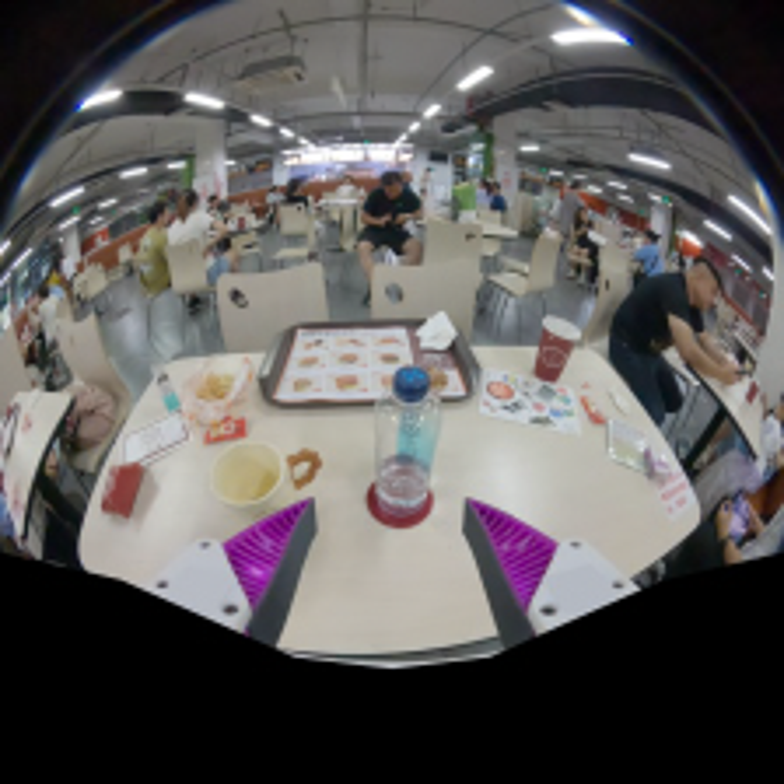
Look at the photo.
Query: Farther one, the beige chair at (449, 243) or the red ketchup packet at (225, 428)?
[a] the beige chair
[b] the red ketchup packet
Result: a
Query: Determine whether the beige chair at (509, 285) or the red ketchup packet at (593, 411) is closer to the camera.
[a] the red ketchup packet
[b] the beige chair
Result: a
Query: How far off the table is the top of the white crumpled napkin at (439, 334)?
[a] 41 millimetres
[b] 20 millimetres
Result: a
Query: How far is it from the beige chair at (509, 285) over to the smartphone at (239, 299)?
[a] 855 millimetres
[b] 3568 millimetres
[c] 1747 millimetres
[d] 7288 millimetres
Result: c
